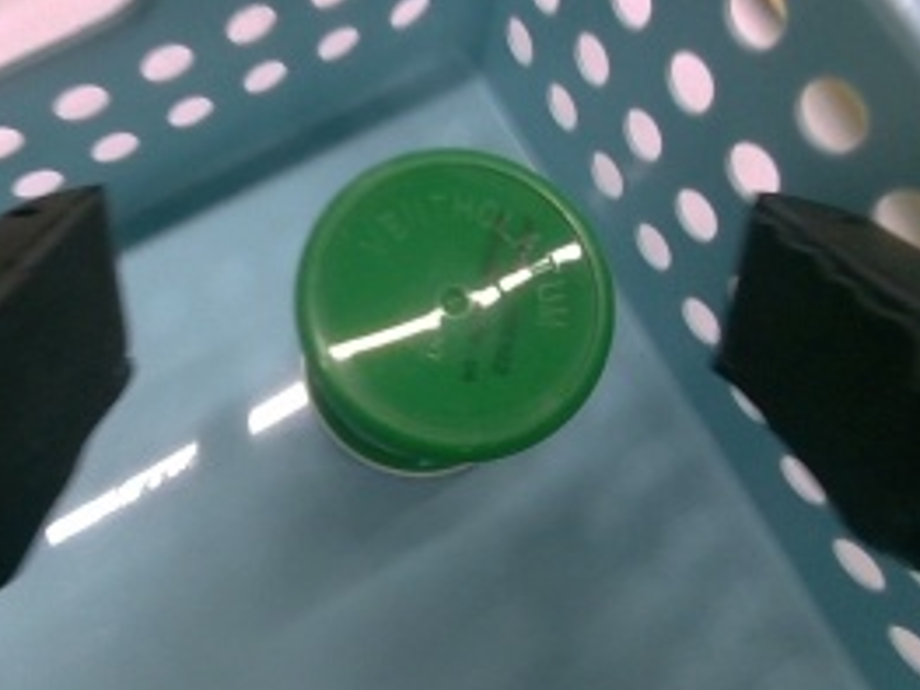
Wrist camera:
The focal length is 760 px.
Operator: will need to grip the round green lid, how wide is it
Answer in centimeters.
Robot: 3.8 centimetres
Operator: Give me the range from the camera to the round green lid. Answer in centimeters.
Robot: 9.4 centimetres
Operator: Find the distance between the light blue perforated basket and the camera. Answer in centimeters.
Robot: 9.9 centimetres
